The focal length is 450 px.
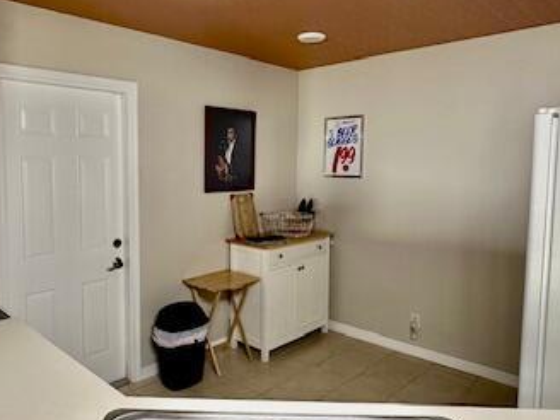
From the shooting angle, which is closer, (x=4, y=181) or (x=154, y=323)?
(x=4, y=181)

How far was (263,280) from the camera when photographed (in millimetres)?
3255

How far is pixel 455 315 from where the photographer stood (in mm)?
3337

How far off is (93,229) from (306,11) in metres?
1.77

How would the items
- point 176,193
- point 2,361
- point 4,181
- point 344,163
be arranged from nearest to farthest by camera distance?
1. point 2,361
2. point 4,181
3. point 176,193
4. point 344,163

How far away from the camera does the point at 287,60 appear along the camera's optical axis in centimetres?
363

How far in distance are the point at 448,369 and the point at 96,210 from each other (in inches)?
104

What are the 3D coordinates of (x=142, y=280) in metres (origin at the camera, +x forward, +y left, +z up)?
(2.85, 0.92, -0.46)

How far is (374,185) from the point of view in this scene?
367 cm

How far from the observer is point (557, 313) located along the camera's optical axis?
1.52 metres

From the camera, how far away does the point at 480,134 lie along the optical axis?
125 inches

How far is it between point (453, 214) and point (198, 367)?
202 centimetres

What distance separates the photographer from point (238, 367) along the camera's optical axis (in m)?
3.16

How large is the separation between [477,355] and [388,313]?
0.65m

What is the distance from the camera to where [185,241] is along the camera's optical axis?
3125 mm

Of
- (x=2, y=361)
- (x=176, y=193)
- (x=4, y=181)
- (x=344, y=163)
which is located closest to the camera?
(x=2, y=361)

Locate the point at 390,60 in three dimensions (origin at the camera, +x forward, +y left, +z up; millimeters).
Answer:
(3495, -794, 1130)

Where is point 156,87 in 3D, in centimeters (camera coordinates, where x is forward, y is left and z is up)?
(283, 83, 80)

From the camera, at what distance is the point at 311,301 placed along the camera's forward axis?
369 centimetres

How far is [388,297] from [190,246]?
1.60 metres

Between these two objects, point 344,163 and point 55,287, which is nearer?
point 55,287

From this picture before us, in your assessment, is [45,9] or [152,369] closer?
[45,9]

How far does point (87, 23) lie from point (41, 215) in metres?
1.14
